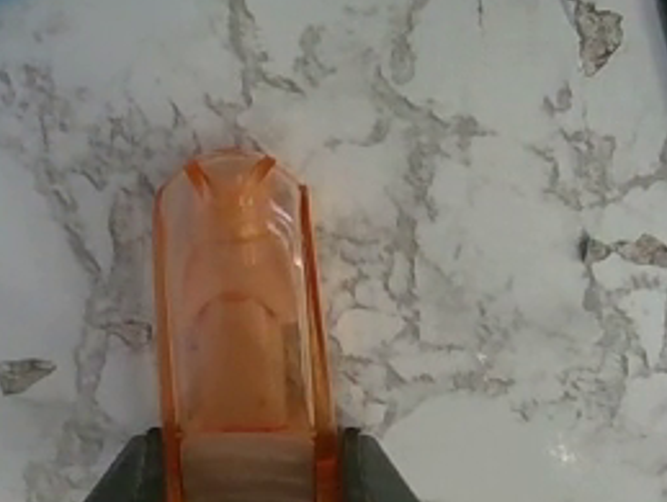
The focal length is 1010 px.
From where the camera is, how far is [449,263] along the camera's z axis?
0.141m

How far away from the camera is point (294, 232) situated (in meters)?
0.133

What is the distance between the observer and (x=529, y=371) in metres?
0.146

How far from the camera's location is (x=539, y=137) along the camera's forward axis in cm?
13.6

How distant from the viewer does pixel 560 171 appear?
0.138 m

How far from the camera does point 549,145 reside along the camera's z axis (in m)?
0.137

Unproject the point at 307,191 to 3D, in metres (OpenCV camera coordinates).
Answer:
(-0.004, -0.008, 0.137)

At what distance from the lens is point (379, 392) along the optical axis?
0.147 metres

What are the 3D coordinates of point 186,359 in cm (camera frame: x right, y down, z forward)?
(-2.0, 1.4, 13.3)

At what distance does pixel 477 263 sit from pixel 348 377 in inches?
0.97

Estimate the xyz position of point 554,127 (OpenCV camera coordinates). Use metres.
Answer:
(0.029, -0.016, 0.136)

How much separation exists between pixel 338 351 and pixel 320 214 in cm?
2.0

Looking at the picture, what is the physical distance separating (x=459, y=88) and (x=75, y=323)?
0.062m

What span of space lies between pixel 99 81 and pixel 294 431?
0.053 m

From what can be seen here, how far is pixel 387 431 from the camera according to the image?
0.489ft

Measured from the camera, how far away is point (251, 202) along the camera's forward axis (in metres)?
0.130
